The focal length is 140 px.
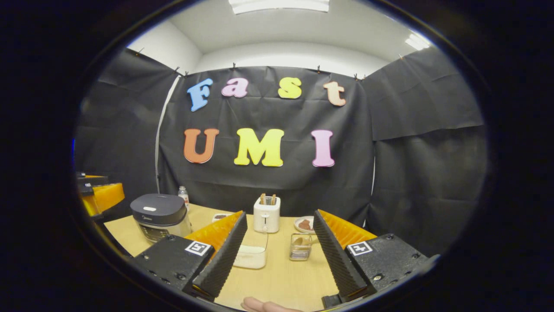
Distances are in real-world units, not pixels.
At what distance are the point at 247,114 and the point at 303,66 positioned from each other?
824 millimetres

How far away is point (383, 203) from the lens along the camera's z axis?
0.746m

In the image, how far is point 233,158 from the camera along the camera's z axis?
3.222ft

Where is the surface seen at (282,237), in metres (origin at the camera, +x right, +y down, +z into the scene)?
(0.020, 0.419, 0.557)

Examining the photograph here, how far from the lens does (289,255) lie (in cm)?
40.8

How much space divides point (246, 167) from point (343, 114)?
89.7 cm

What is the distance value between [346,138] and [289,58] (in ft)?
3.691

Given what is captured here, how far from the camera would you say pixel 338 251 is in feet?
0.218

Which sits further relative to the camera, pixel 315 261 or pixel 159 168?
pixel 159 168

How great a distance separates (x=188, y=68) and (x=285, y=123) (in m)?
1.219

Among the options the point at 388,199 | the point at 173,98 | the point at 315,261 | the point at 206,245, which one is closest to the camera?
the point at 206,245

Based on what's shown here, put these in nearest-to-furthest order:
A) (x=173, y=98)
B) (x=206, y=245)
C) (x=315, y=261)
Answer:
(x=206, y=245) → (x=315, y=261) → (x=173, y=98)

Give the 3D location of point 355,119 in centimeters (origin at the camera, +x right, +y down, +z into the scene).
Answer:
(65.2, -37.3, 98.7)

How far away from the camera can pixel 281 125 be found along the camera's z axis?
1.017 meters

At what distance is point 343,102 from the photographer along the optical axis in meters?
1.006

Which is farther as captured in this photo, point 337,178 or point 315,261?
point 337,178

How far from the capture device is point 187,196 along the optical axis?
0.677 m

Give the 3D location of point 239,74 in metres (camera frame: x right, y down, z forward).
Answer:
(-0.355, -0.886, 1.017)

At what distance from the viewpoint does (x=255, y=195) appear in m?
0.950

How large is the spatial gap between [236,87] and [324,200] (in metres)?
1.246

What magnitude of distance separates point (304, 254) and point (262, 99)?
1.161m

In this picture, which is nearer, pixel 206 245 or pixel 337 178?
pixel 206 245

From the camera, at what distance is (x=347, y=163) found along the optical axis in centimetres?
94.5
